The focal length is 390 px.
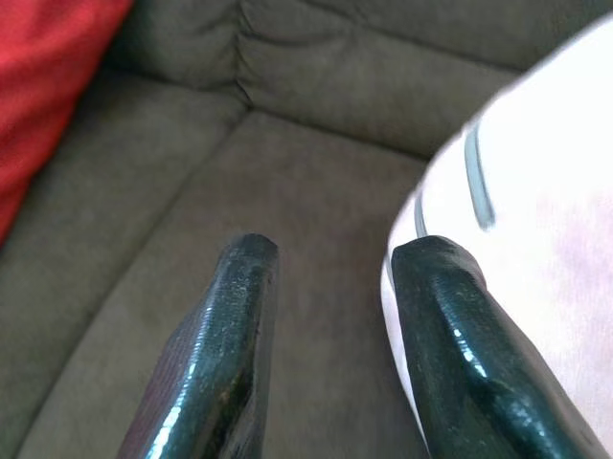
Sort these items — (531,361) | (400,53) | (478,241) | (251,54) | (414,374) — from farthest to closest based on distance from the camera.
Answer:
(251,54)
(400,53)
(478,241)
(414,374)
(531,361)

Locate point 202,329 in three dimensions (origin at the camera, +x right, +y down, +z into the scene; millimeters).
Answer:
(-17, 16, 62)

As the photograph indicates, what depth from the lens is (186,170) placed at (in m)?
0.45

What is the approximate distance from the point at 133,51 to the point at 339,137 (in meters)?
0.29

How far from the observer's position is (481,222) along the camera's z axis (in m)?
0.20

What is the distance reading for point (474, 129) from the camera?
0.721ft

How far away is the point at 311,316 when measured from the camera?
0.35 m

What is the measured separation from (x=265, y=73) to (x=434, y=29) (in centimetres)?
21.2

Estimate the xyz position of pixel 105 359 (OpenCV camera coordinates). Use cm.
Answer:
(-17.3, 11.2, 32.8)

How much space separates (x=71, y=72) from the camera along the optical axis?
1.353 ft

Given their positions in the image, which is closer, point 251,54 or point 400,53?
point 400,53

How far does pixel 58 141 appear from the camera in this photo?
1.413 ft

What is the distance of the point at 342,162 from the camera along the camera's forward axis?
1.556ft

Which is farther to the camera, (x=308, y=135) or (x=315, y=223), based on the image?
(x=308, y=135)

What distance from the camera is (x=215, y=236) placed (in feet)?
1.30

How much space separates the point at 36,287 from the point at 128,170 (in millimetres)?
151

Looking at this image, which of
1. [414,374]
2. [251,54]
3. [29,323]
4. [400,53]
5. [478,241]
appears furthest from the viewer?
[251,54]

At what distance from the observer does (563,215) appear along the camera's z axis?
0.537 ft

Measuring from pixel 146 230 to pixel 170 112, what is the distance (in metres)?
0.18

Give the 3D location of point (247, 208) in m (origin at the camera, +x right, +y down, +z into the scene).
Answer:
(-0.067, -0.020, 0.419)

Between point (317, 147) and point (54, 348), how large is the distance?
13.57 inches

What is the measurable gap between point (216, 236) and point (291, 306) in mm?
109

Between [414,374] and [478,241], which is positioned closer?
[414,374]
